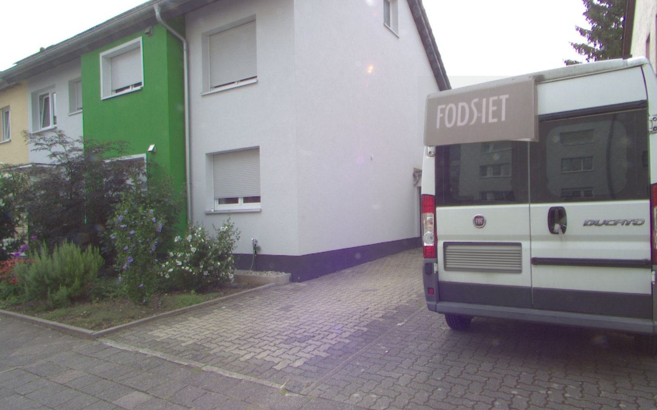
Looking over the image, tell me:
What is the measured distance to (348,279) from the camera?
27.0 ft

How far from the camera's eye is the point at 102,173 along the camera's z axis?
8.02 m

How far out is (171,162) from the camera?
9.39 metres

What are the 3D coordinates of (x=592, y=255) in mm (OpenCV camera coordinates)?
(2135, 395, 3188)

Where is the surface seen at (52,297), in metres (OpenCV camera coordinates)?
(-4.19, 1.36, 6.29)

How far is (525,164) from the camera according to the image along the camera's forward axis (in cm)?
349

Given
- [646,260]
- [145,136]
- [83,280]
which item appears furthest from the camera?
[145,136]

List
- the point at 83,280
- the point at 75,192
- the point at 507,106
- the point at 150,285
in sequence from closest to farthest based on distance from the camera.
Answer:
the point at 507,106
the point at 150,285
the point at 83,280
the point at 75,192

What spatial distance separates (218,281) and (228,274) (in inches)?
9.7

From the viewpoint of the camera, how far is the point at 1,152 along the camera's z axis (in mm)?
15489

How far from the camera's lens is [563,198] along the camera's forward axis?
330 centimetres

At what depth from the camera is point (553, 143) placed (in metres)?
3.34

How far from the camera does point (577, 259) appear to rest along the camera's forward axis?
3.25 meters

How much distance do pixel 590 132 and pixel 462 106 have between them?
1117 millimetres

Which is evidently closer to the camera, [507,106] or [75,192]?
[507,106]

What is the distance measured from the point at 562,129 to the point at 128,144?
9779 mm

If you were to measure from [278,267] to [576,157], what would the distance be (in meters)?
6.12

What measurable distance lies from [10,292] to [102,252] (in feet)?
4.90

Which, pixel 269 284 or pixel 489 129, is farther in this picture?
pixel 269 284

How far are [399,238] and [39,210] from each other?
8.88 metres

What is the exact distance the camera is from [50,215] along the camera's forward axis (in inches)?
317

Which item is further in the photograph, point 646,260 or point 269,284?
point 269,284

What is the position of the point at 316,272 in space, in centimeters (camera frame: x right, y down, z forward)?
(-24, 137, 851)
